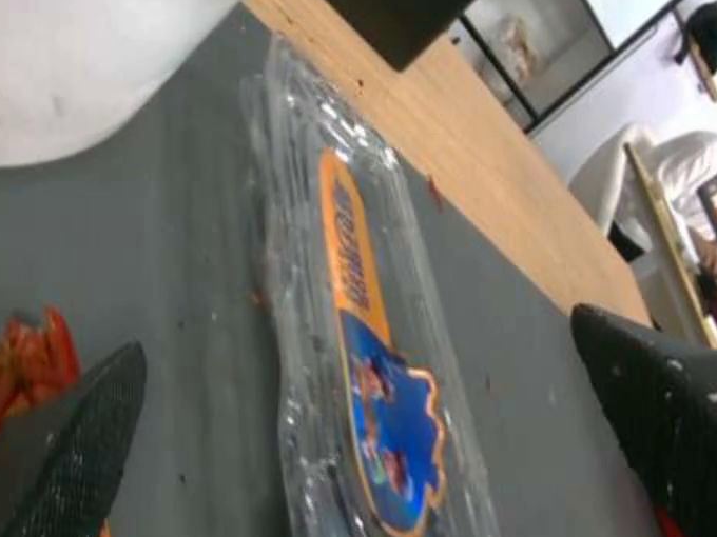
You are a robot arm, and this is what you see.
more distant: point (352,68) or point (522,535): point (352,68)
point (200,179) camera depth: 217 mm
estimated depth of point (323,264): 206 mm
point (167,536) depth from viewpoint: 148 mm
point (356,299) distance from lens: 214 mm
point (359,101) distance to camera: 363 mm
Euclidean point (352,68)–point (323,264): 203 mm
